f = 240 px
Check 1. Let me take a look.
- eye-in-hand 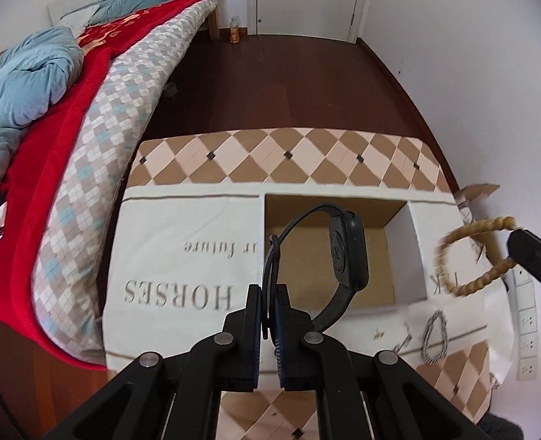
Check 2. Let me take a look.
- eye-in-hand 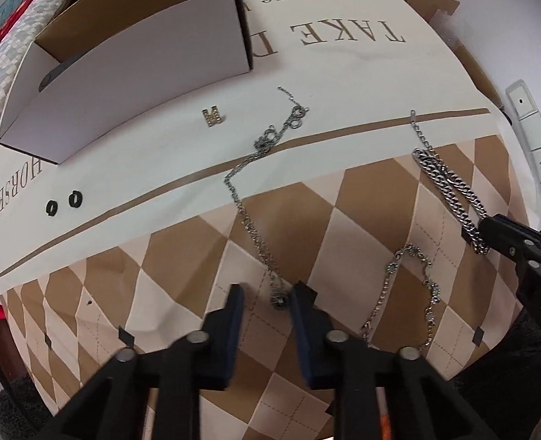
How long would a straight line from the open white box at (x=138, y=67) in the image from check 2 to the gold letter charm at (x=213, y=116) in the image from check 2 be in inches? 2.2 inches
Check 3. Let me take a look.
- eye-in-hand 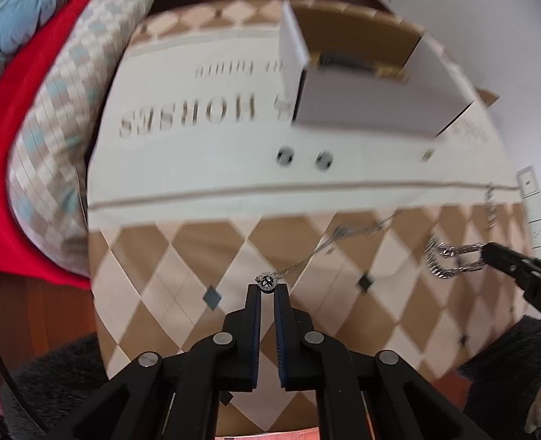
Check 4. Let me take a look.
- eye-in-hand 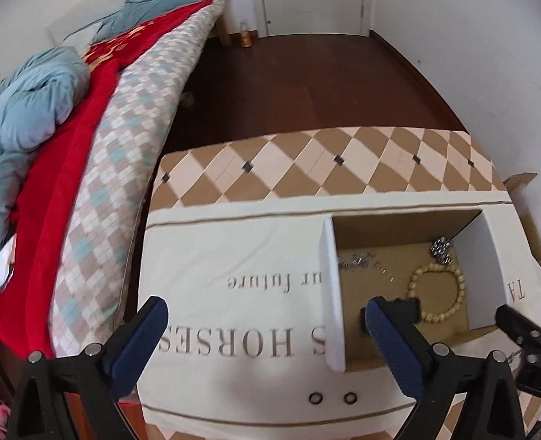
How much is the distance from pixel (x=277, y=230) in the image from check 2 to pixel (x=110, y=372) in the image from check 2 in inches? 4.1 inches
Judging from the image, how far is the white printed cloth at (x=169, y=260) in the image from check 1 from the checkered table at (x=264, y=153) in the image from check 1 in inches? 8.3 inches
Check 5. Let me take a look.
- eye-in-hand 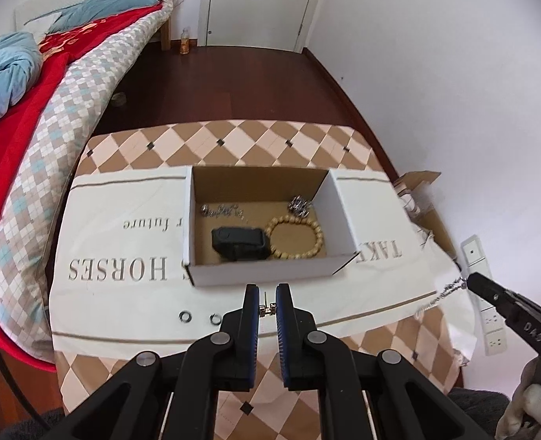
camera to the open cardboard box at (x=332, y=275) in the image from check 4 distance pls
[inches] 6.6 inches
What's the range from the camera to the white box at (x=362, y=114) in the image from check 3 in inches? 7.8 inches
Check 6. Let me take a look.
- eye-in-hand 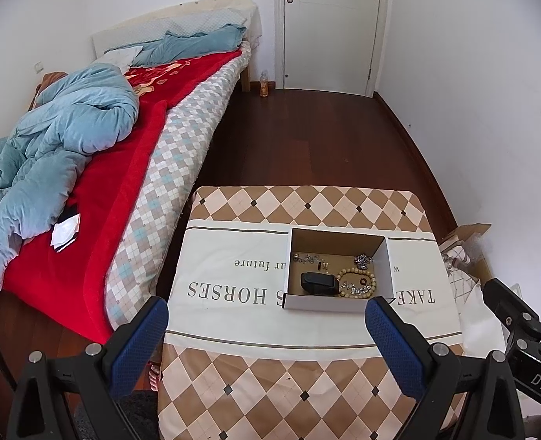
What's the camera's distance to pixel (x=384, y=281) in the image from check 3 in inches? 7.1 inches
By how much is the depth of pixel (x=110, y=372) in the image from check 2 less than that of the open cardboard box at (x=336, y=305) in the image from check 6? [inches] 12.0 inches
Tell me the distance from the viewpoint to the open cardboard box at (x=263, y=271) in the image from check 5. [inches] 9.5 inches
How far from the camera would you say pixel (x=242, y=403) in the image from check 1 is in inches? 8.3 inches
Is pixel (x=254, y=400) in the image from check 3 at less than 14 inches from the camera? Yes
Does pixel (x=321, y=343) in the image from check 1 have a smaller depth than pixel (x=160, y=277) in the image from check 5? Yes
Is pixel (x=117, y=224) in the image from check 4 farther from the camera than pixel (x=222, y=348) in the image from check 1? Yes
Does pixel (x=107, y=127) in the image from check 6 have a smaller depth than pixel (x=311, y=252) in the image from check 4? No
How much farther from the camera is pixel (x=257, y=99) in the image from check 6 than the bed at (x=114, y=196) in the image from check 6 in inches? 54.4 inches
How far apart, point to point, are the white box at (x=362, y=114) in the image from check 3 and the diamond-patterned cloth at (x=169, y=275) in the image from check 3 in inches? 8.5 inches
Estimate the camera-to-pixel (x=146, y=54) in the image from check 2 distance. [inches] 3.6 inches
